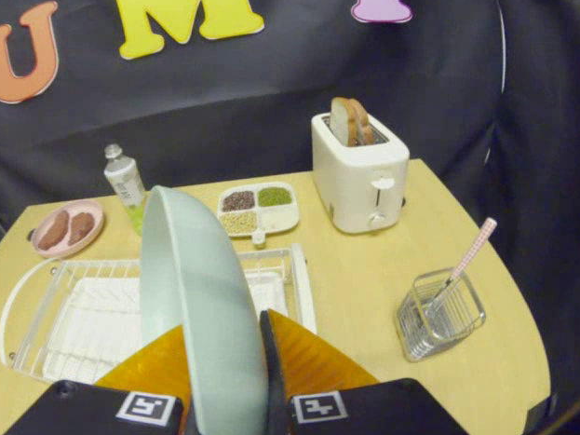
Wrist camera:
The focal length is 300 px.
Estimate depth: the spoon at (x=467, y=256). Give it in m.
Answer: About 0.317 metres.
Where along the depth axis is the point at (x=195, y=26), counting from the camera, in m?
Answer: About 0.517 metres.
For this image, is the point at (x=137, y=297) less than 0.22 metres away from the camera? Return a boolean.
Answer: False
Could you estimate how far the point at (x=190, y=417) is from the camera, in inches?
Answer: About 2.5 inches.
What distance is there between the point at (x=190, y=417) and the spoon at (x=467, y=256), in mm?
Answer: About 353 millimetres.
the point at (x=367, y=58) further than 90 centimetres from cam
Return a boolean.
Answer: False
